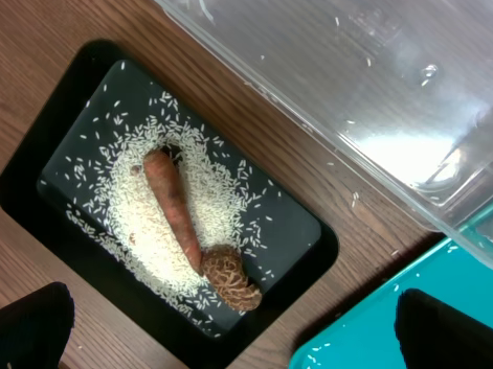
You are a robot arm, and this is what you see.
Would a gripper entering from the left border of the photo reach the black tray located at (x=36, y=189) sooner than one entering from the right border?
Yes

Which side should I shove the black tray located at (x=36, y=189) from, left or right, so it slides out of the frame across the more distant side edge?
Left

